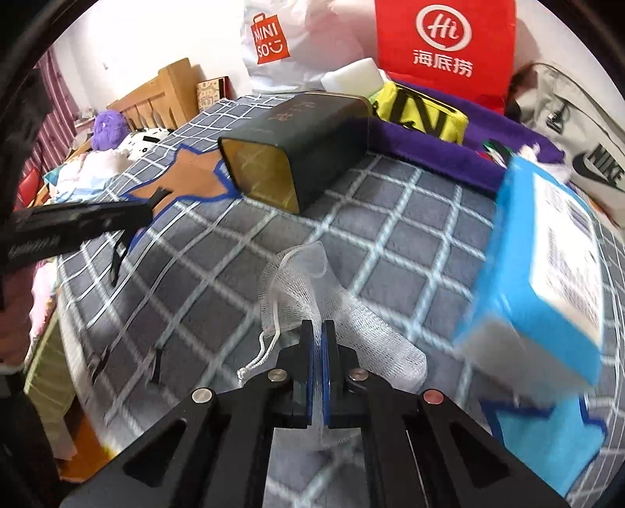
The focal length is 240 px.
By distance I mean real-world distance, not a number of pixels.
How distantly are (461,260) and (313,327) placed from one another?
114 mm

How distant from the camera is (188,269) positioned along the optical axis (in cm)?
16.2

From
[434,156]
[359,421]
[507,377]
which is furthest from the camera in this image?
[434,156]

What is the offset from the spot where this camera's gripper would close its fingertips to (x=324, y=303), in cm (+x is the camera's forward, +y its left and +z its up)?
(0.6, -0.3, 1.5)

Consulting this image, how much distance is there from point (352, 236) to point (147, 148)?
1.170 m

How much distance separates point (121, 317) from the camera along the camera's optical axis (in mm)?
145

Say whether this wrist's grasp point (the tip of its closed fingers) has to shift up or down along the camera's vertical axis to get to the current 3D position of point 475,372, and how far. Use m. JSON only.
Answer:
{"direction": "down", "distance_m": 0.024}

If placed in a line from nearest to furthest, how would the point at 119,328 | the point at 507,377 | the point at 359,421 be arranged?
the point at 359,421
the point at 507,377
the point at 119,328

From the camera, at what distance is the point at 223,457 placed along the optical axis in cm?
4.1

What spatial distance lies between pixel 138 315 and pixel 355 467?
0.584ft

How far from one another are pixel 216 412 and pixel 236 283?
10.0 cm

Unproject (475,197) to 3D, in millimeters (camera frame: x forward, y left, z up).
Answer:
(180, -145, 63)

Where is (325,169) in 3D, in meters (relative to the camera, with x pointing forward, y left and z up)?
(0.176, -0.006, 0.075)

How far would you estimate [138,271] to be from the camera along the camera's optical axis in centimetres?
16.8

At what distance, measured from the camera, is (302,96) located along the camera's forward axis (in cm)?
19.2

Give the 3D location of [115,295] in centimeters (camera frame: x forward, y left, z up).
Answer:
(15.7, 18.0, -2.6)

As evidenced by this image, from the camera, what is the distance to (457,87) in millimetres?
252

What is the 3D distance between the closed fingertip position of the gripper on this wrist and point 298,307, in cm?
1.8

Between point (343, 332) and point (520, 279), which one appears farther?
point (343, 332)

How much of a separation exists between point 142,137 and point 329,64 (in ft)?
3.976

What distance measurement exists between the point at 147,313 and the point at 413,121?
306 mm

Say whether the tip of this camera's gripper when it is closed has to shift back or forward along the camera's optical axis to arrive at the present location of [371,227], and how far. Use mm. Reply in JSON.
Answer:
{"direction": "forward", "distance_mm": 40}

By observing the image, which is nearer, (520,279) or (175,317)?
(520,279)

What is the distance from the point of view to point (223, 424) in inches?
2.42

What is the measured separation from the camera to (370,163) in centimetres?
21.4

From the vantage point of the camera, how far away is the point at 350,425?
64 millimetres

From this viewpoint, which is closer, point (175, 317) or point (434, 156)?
point (175, 317)
